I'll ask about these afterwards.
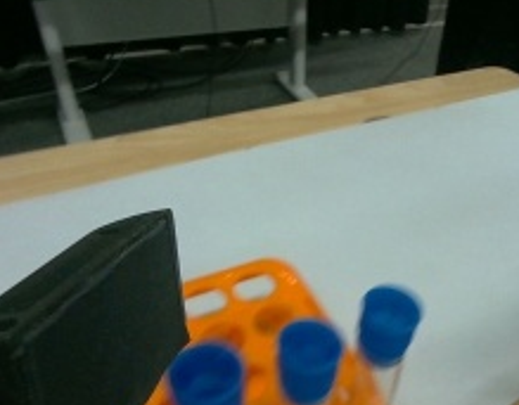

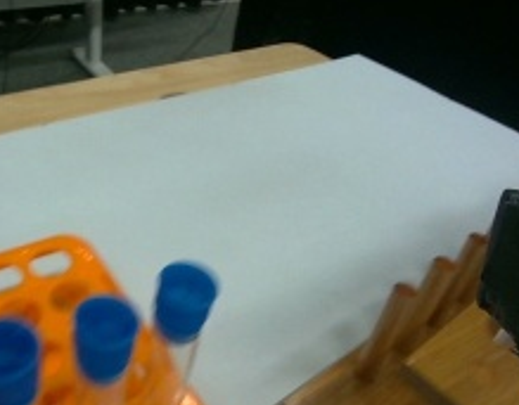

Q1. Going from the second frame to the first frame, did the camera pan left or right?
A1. Left

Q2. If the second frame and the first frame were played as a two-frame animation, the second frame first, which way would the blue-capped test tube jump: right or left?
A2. Right

